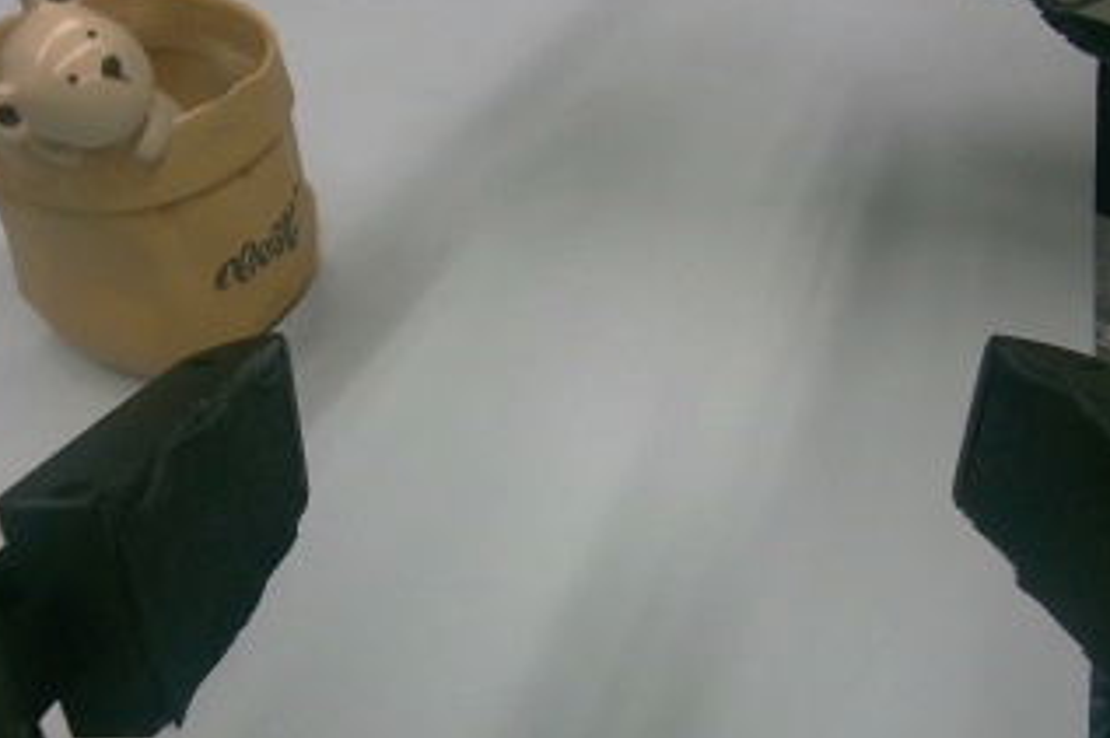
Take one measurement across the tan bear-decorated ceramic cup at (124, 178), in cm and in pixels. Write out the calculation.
True size ≈ 7.4 cm
Opposite edges: (5, 225), (289, 114)
Apparent size = √((289 - 5)² + (225 - 114)²) = 305 px
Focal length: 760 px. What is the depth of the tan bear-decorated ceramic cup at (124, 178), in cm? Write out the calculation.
Depth = focal length × true size / apparent size = 760 × 7.4 / 305 = 18.4 cm
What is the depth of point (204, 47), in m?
0.216
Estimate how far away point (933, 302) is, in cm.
28.8
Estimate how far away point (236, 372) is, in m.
0.081
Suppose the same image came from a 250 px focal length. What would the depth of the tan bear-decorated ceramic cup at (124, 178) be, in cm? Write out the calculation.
Depth = focal length × true size / apparent size = 250 × 7.4 / 305 = 6.1 cm
